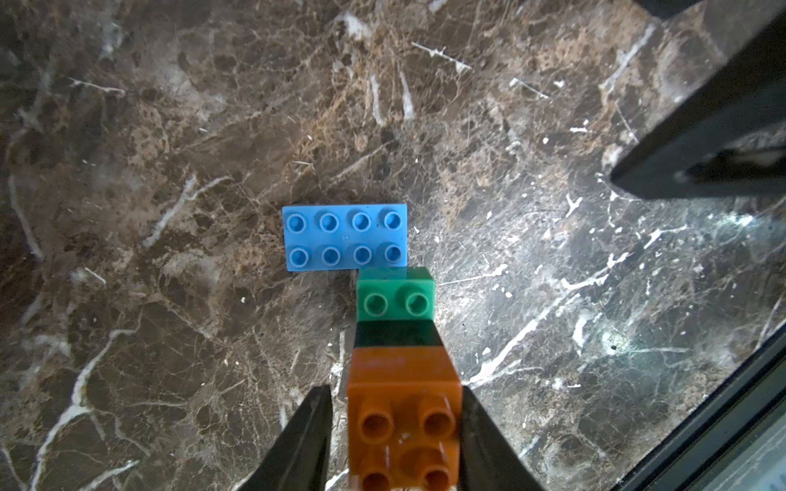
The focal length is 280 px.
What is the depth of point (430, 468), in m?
0.071
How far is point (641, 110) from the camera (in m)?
0.165
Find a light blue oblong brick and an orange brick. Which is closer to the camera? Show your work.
Light blue oblong brick: pixel (344, 238), depth ~ 14.3 cm
Orange brick: pixel (404, 383), depth ~ 7.4 cm
Compare the depths: 7.4 < 14.3
Answer: orange brick
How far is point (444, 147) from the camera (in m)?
0.159
